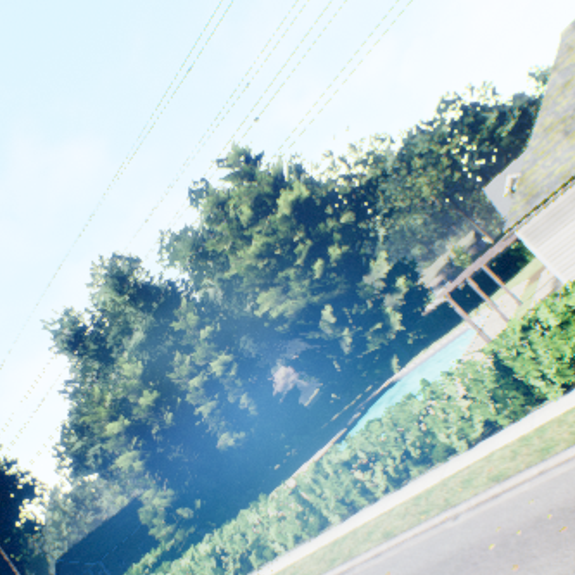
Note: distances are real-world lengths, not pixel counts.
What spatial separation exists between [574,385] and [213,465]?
27.0m

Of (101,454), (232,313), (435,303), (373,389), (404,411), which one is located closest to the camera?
(404,411)

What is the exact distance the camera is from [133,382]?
1482 inches

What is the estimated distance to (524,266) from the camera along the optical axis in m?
51.7

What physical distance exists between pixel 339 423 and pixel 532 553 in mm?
35675

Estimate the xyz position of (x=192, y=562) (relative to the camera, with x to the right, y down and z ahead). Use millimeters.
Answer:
(-3285, 9657, 17898)

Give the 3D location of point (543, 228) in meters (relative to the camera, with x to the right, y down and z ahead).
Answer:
(8.41, -1.72, 21.10)

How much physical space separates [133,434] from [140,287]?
84.2ft

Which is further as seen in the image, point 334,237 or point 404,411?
point 334,237

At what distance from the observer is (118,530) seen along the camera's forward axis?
4107 centimetres

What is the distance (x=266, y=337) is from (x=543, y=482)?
67506mm

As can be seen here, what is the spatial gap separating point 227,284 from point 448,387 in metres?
64.9

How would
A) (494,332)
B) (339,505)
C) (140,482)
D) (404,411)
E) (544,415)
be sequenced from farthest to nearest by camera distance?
1. (140,482)
2. (494,332)
3. (339,505)
4. (404,411)
5. (544,415)

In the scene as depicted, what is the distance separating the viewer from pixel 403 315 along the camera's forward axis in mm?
50085

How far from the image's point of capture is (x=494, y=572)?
25.4 feet

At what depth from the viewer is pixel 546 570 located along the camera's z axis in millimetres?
7028

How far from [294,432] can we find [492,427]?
3394cm

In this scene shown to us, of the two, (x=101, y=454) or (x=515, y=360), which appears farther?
(x=101, y=454)

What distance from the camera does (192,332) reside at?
158 ft

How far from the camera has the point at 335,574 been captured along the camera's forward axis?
11.9 m

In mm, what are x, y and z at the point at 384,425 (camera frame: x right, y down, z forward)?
(2442, 3671, 14590)

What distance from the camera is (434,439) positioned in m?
13.9
